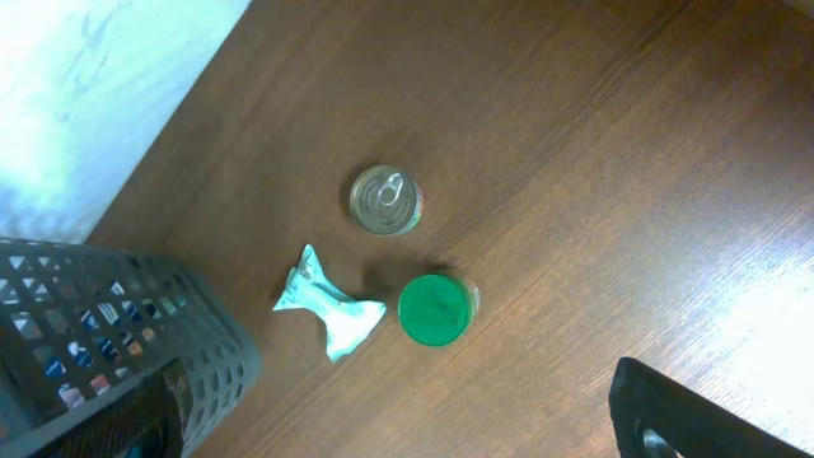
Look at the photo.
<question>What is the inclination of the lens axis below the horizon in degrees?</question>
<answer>73°</answer>
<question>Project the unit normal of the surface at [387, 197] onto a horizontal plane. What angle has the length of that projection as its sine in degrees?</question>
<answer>3°</answer>
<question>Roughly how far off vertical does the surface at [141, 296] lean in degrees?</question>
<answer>7°</answer>
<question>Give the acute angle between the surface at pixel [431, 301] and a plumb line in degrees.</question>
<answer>89°</answer>
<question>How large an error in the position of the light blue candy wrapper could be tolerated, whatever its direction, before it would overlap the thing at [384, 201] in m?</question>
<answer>0.063 m</answer>
